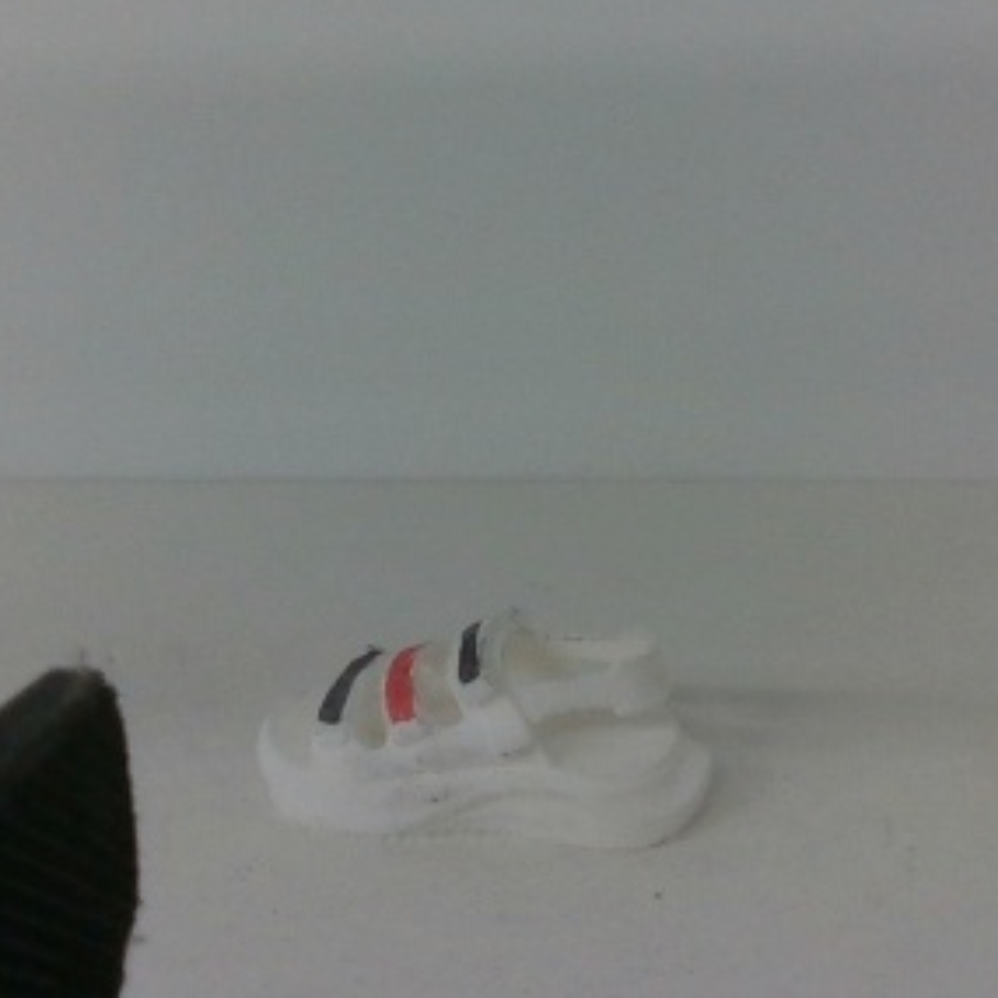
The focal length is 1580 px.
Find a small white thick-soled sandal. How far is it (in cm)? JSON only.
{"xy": [481, 737], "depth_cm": 43.1}
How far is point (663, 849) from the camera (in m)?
0.43
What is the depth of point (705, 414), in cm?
66.5
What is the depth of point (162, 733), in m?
0.50
